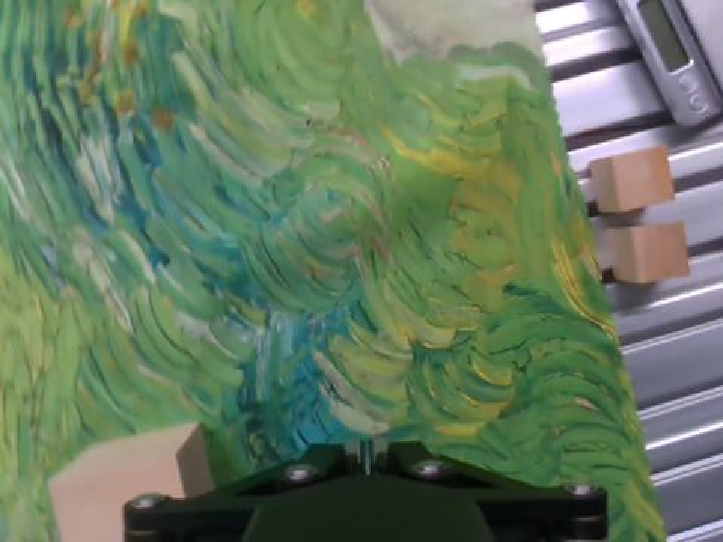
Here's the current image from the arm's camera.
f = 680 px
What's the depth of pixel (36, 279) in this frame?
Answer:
14.7in
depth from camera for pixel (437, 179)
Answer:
14.9in
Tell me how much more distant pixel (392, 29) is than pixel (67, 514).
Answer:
2.1in
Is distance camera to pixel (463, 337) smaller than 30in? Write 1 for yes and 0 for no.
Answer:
1
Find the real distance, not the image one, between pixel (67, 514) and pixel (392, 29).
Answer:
11.6in
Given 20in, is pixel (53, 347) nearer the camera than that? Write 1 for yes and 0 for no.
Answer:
1
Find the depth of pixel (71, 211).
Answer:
14.5in
